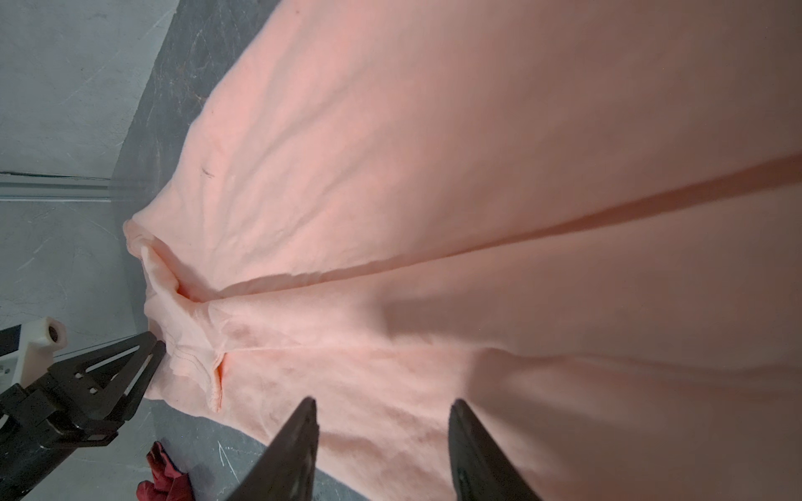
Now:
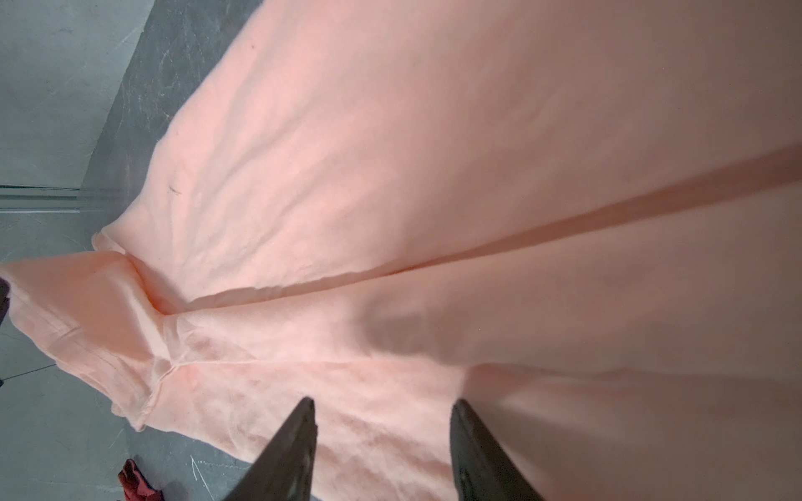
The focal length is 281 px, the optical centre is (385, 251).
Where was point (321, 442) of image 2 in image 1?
[362, 435]
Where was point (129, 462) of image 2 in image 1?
[157, 444]
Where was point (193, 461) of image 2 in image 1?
[220, 446]
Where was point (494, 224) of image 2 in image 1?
[586, 196]
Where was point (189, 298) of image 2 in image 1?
[221, 285]
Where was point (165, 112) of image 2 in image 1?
[197, 94]
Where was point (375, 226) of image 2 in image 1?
[433, 203]
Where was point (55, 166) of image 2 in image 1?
[88, 156]
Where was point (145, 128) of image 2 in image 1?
[177, 112]
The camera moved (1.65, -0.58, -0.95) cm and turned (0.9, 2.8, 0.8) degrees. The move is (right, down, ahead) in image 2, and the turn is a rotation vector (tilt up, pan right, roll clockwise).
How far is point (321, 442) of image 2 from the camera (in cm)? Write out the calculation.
In image 1: (362, 435)
Lens distortion: small, but non-square pixels can throw off triangulation
Depth by eye ≈ 14.7 cm
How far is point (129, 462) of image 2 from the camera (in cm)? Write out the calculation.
In image 1: (157, 444)
Lens distortion: small, but non-square pixels can throw off triangulation
Depth by eye ≈ 48.1 cm
